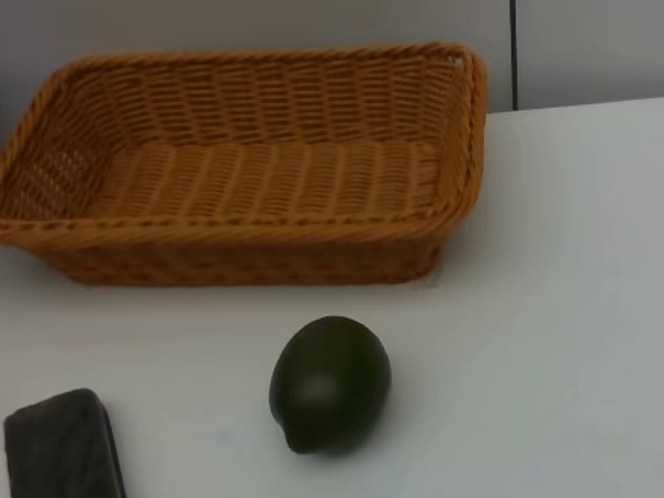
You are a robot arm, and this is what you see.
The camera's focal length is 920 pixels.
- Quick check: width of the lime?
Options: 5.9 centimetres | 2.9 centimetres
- 5.9 centimetres
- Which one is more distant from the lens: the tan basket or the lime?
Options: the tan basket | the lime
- the tan basket
